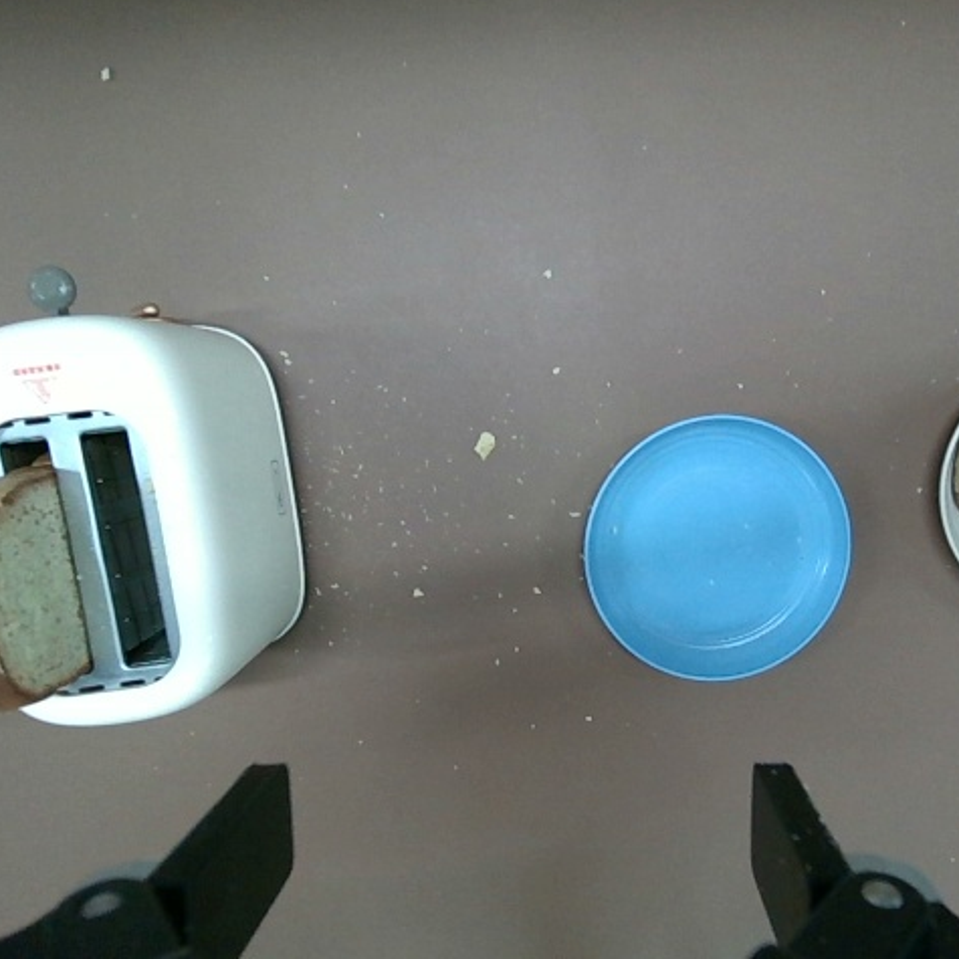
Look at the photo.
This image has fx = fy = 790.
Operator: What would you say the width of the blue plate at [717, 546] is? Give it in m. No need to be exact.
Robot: Something like 0.20 m.
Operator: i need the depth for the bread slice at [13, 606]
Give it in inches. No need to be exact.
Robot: Somewhere near 14 in.
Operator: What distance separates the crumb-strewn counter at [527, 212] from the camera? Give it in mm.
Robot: About 564 mm from the camera.
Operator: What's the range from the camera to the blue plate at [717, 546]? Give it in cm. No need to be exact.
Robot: I'd say 60 cm.
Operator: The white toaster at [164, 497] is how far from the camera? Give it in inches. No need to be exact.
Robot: I'd say 16 in.
